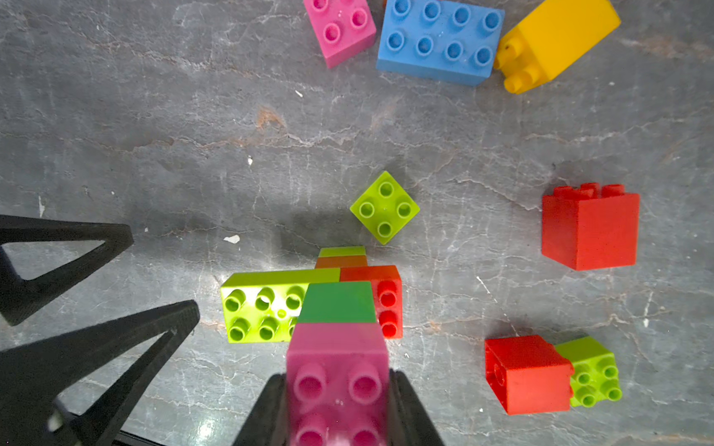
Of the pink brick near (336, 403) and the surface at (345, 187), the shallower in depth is the pink brick near (336, 403).
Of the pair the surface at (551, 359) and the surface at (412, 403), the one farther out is the surface at (551, 359).
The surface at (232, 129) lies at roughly 7.2 inches from the camera.
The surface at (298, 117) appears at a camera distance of 7.2 inches.
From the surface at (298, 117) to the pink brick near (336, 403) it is 6.1 inches.
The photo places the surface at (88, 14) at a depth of 6.7 inches.
